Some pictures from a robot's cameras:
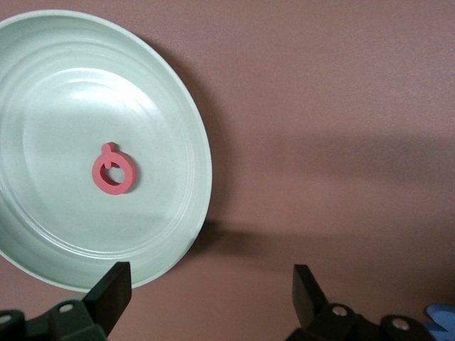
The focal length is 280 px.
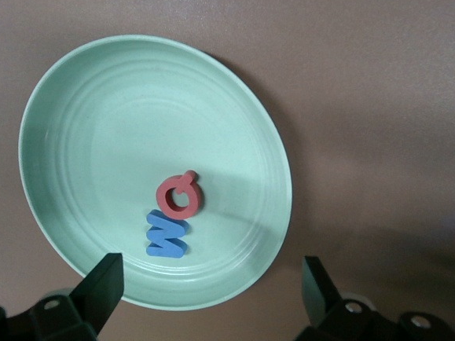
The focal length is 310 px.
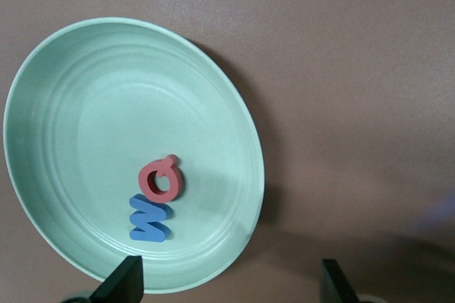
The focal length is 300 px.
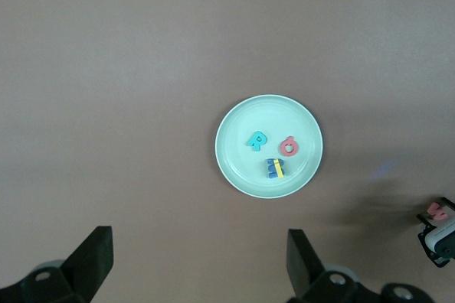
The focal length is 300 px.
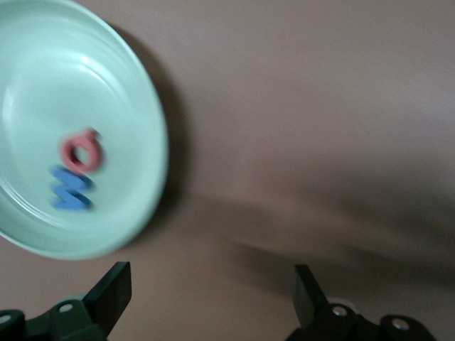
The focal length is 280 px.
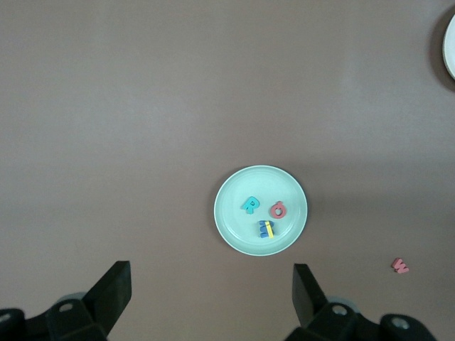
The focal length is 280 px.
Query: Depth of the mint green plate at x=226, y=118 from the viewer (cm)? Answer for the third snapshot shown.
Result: About 20.5 cm
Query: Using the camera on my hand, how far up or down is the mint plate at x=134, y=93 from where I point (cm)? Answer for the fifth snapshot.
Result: Up by 11.8 cm
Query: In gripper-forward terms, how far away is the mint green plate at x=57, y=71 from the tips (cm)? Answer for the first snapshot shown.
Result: About 4.4 cm
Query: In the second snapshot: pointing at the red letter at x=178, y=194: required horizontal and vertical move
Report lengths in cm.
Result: Left by 2.9 cm; up by 2.9 cm
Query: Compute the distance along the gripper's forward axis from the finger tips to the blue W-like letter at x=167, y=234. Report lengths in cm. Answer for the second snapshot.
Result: About 6.8 cm
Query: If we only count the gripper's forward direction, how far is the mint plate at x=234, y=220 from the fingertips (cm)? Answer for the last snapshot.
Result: About 44.2 cm
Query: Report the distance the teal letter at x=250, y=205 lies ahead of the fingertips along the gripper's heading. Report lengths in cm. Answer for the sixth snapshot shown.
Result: About 43.6 cm
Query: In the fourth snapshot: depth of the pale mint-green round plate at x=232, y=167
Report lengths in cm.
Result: About 58.5 cm
